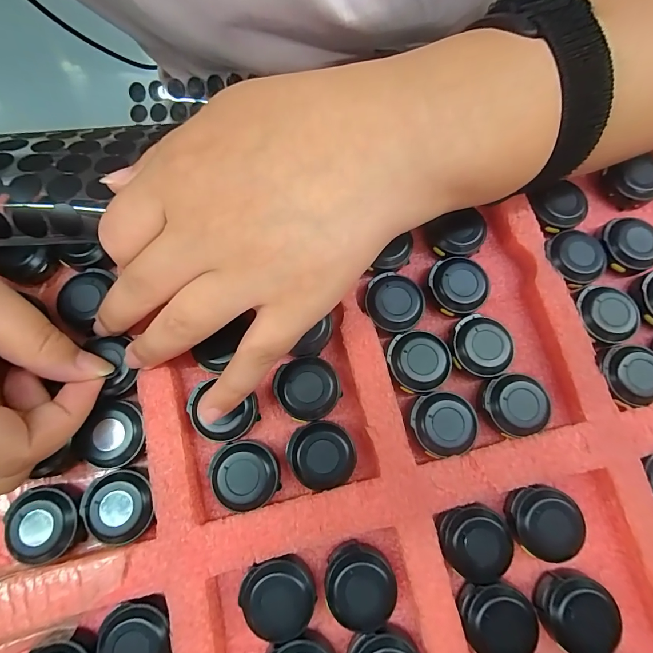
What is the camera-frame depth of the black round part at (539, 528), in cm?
15.8
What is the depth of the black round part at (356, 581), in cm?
15.2
